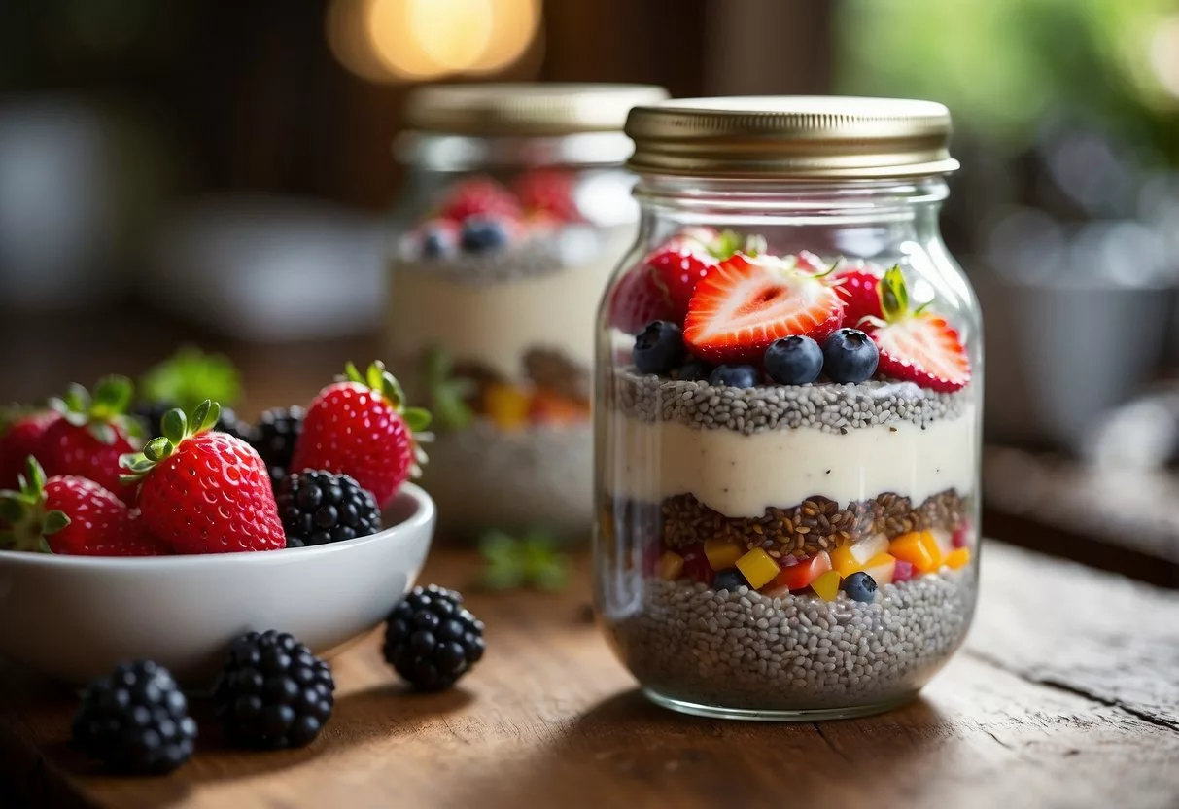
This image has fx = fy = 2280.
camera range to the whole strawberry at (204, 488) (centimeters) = 49.7
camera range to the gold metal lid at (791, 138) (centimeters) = 49.5
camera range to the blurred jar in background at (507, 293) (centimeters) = 65.6
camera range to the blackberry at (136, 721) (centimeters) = 47.4
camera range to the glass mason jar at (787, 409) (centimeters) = 49.1
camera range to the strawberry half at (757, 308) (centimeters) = 49.4
